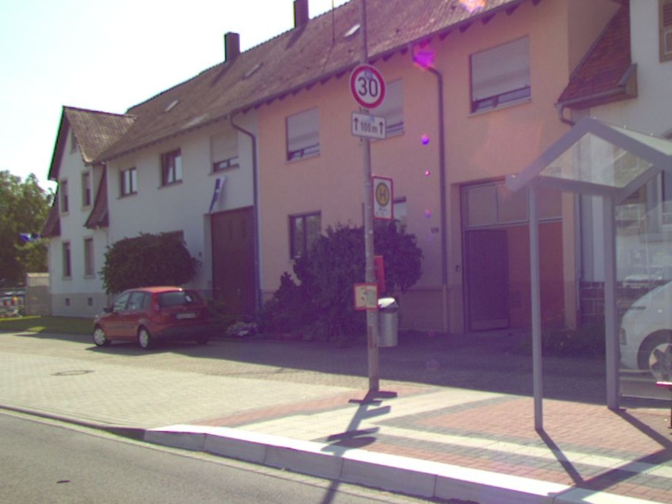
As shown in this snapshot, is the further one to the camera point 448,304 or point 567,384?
point 448,304

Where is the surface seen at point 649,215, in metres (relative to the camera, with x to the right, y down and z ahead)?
(5.62, -0.65, 13.40)

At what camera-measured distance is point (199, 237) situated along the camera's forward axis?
28.1 meters

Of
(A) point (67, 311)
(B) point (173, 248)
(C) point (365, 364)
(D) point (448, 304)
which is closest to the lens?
(C) point (365, 364)

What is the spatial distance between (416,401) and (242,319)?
587 inches

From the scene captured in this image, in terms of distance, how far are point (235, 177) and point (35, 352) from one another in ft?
26.5

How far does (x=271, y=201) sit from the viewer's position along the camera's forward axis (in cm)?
2398

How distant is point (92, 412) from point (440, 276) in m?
9.45

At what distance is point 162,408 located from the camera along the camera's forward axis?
10.2m

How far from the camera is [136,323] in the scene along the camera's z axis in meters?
19.0

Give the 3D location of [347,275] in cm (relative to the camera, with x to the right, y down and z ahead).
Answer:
(27, 47, 1626)

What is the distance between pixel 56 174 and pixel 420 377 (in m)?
33.3

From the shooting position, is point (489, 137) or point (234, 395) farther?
point (489, 137)

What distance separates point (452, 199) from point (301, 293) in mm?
4546

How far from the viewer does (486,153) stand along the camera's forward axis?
16.6 m

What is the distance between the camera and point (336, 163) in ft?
69.5

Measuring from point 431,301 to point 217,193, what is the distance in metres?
11.0

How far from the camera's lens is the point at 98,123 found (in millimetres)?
39331

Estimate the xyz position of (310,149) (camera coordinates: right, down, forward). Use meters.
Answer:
(-0.68, -2.83, 22.45)

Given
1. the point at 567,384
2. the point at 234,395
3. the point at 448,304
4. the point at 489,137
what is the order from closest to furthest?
the point at 567,384 → the point at 234,395 → the point at 489,137 → the point at 448,304

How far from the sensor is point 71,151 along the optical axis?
39.3 metres

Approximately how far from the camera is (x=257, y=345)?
18979mm

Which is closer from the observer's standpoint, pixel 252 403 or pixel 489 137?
pixel 252 403
